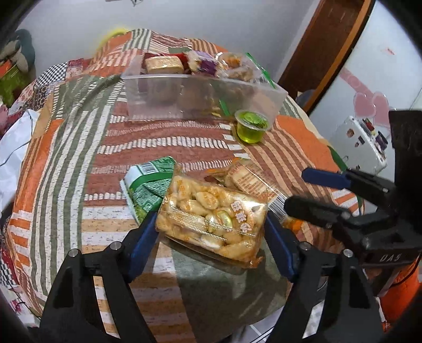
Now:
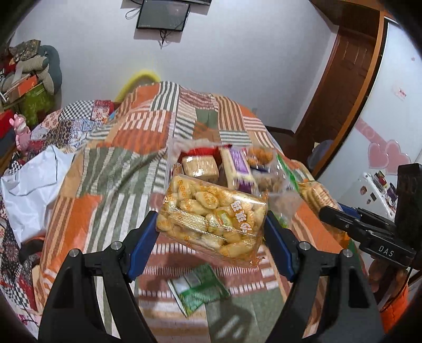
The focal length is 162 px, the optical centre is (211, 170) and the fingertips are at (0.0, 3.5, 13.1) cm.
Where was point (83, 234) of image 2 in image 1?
[45, 156]
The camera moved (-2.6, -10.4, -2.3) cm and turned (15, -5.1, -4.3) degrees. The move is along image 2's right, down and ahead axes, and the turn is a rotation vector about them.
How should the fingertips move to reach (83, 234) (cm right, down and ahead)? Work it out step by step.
Same point in image 1: (45, 156)
Lens distortion: too large to triangulate
Estimated depth ≈ 19.4 cm
Right of the camera ≈ -21.6 cm
Down from the camera ≈ 10.9 cm
Offset = (right, down, depth) - fingertips = (-21.6, 10.9, 19.4) - (0.0, 3.5, 13.1) = (-21.6, 7.4, 6.3) cm
Between the fingers? no
